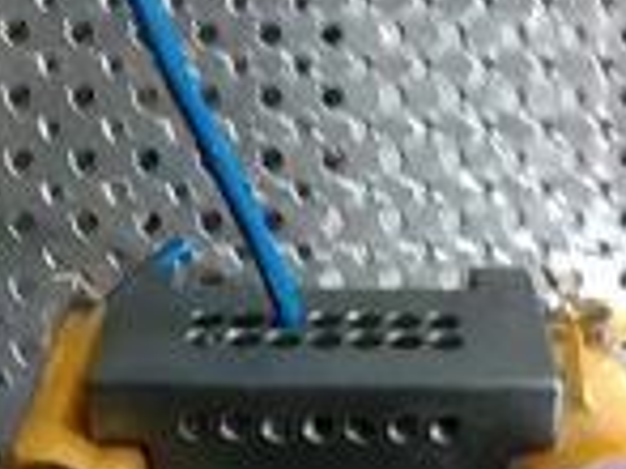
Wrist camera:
Operator: How much distance separates the camera from the point at (x=347, y=87)? Roughly is fine. Reply in plain English.
Robot: The camera is 44 cm from the point at (x=347, y=87).
Operator: Camera-to-point at (x=568, y=61) range? Roughly is fine. Reply in plain English.
Robot: About 44 cm.
Operator: Work out how far the point at (x=2, y=377) is from the point at (x=568, y=61). Roughly is fine. Reply in plain English.
Robot: Close to 22 cm.
Operator: Depth of the point at (x=496, y=10) from the viewer? Roughly is fine. Reply in plain English.
Robot: I'd estimate 44 cm.
Operator: Is the point at (x=236, y=61) less than 110 cm out from the lens? True or false?
Robot: true
Operator: Camera distance of the point at (x=2, y=377)? Roughly is fine. Reply in plain English.
Robot: Roughly 43 cm.
Operator: Find the distance between the point at (x=589, y=283) and the camera. Roughly is fine. Reply in plain English.
Robot: Roughly 44 cm from the viewpoint.
